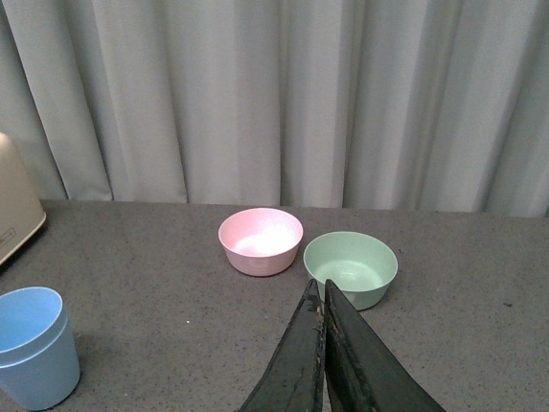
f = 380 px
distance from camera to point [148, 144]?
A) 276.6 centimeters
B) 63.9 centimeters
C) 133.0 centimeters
B)

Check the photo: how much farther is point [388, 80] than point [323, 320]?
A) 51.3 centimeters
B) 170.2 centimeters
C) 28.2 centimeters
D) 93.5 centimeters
A)

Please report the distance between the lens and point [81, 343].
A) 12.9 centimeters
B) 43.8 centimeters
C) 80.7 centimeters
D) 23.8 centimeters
B)

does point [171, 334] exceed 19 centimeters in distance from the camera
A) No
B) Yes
B)

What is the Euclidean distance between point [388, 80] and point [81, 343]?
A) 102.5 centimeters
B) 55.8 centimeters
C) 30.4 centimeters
B)

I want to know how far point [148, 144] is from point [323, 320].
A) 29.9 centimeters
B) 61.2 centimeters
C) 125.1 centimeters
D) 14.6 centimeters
B)

